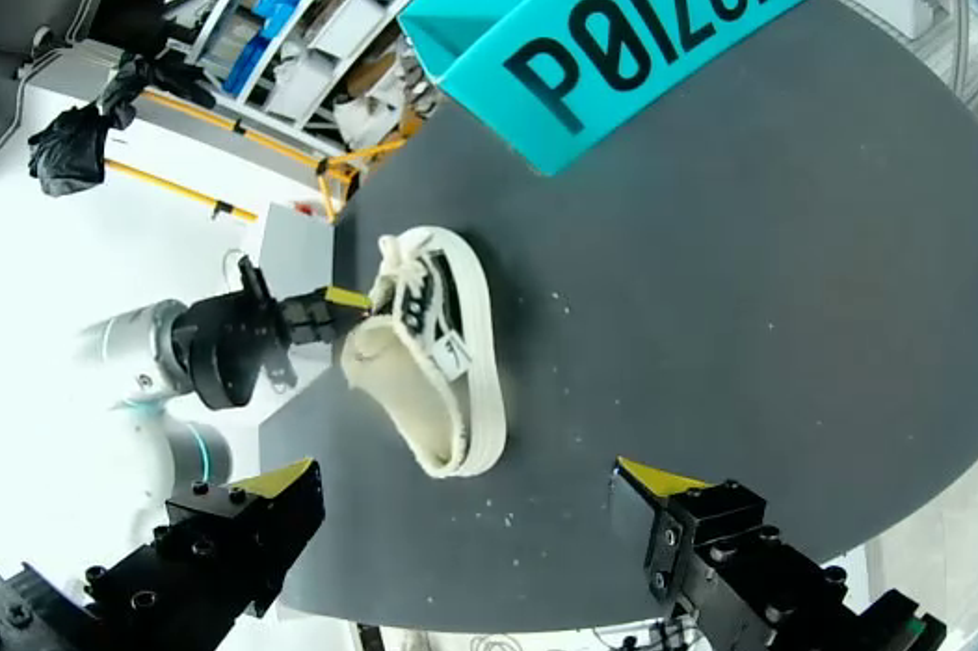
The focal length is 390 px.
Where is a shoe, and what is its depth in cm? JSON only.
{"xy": [419, 354], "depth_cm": 31.2}
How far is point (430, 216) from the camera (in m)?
0.48
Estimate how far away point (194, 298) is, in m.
1.50
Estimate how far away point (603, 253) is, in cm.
30.3
